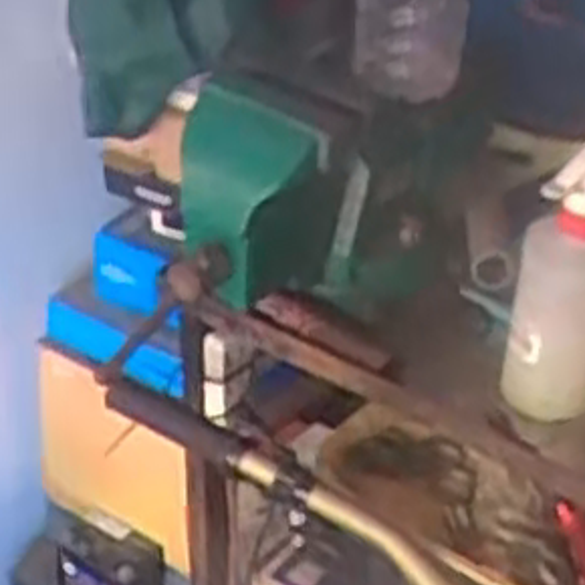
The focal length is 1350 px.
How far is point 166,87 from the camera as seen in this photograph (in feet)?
4.40

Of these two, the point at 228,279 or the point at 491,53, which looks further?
the point at 491,53

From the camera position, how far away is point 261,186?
985mm

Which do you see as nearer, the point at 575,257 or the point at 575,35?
the point at 575,257

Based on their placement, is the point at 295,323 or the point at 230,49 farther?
the point at 230,49

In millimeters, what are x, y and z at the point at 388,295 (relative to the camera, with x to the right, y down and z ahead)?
(83, 3, 1181)

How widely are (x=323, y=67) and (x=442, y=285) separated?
438 millimetres

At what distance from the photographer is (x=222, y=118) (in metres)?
0.98

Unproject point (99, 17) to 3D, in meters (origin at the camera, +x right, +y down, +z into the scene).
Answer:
(-0.185, -0.261, 1.335)

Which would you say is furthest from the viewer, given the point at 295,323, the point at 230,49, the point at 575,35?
the point at 230,49

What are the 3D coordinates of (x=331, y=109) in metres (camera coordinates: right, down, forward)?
(0.028, -0.128, 0.981)

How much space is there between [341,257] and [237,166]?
14.8cm

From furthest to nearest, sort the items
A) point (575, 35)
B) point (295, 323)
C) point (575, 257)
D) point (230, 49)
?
point (230, 49), point (575, 35), point (295, 323), point (575, 257)

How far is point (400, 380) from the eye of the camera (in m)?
1.03

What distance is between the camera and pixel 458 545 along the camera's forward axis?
106.0 centimetres

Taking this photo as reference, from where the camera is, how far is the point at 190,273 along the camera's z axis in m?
1.01

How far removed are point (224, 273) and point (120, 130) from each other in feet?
1.24

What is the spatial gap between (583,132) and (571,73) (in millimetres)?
69

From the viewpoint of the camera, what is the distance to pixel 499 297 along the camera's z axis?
106.2 centimetres

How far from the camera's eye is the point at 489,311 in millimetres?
1089

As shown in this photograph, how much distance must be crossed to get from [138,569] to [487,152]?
2.221 ft

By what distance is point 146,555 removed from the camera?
1590 mm

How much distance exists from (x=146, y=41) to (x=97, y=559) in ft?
2.03
